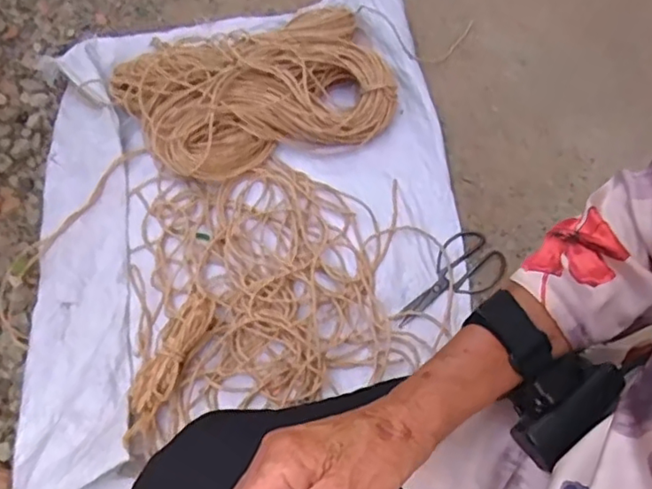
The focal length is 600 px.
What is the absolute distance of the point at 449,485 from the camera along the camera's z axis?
0.385 m

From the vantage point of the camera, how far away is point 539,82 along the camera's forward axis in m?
1.182

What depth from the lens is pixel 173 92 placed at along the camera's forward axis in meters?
1.143

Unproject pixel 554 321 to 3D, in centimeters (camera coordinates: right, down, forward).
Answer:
(13.7, 4.6, 34.7)

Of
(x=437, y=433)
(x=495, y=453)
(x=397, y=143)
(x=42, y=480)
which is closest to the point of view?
(x=437, y=433)

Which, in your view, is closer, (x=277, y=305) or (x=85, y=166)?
(x=277, y=305)

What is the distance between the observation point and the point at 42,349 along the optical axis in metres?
0.988

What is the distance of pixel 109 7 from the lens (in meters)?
1.414

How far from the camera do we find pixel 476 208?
102.1 centimetres

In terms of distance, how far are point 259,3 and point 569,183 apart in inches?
32.53

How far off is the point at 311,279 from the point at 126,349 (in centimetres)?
30.9

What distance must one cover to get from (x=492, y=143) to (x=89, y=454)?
829 mm

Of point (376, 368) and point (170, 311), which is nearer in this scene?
point (376, 368)

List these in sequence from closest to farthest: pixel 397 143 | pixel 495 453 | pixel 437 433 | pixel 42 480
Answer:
pixel 437 433 → pixel 495 453 → pixel 42 480 → pixel 397 143

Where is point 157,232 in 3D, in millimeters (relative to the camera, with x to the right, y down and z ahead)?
(-297, -21, 1095)

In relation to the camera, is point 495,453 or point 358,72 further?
point 358,72

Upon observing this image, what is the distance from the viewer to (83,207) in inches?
43.79

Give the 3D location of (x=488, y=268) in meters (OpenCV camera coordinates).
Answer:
(0.266, 0.040, 0.961)

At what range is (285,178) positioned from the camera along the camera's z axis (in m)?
1.087

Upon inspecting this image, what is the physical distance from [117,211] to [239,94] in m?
0.307

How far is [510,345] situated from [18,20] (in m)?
1.406

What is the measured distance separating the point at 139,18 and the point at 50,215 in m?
0.546

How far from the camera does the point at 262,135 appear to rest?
3.753 ft
